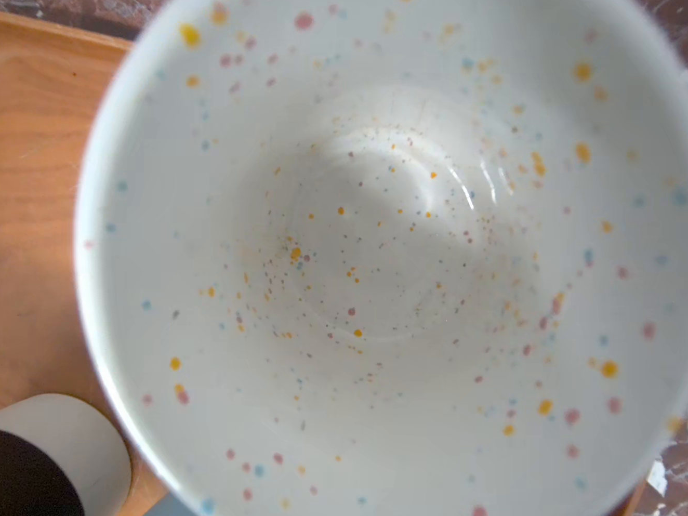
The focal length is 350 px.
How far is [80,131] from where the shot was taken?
0.487 feet

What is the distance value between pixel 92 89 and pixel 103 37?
23 millimetres

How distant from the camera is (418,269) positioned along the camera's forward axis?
12.3cm

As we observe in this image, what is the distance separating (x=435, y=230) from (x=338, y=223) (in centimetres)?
3.3

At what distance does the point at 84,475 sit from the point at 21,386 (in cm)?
6.1

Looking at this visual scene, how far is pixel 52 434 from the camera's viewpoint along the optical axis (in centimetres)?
14.3

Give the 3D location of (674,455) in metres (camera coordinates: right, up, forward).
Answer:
(0.141, -0.079, 0.146)

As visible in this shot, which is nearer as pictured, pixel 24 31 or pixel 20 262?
pixel 24 31

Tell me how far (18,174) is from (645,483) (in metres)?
0.30

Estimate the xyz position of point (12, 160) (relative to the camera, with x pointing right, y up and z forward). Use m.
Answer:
(-0.141, 0.039, 0.153)

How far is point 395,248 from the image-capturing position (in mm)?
123

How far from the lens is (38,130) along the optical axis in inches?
5.90

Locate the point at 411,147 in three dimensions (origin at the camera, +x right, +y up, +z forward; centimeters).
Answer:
(2.2, 3.3, 11.4)

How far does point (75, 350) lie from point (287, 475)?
15.0 centimetres

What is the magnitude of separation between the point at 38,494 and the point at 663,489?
250 millimetres

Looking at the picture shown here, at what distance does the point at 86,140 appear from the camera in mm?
149

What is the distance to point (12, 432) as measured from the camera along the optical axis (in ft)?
0.44

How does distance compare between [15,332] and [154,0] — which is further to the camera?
[15,332]

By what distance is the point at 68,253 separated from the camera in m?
0.16

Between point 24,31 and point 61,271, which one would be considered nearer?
point 24,31

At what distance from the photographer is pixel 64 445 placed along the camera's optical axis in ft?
0.47
